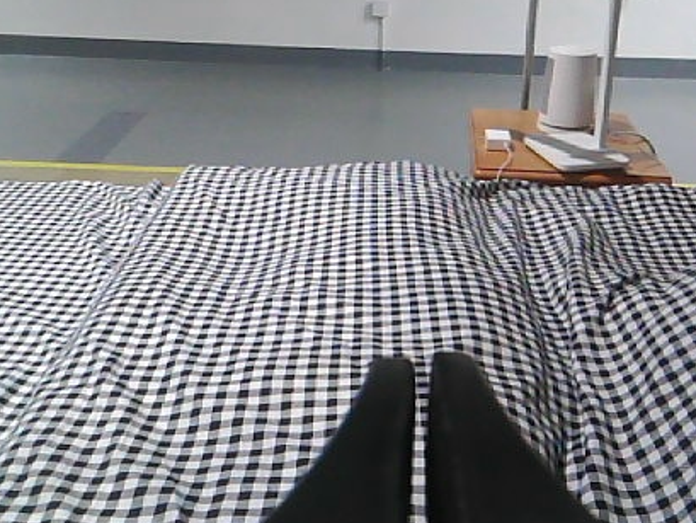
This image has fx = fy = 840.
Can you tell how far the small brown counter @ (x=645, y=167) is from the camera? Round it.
~1.66 m

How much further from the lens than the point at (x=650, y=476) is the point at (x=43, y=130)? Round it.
~2.84 m

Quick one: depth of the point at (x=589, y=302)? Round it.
~1.00 m

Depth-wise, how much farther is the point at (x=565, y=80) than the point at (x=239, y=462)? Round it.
~1.12 m

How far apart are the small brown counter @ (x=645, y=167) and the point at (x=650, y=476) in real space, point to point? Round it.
~1.02 m

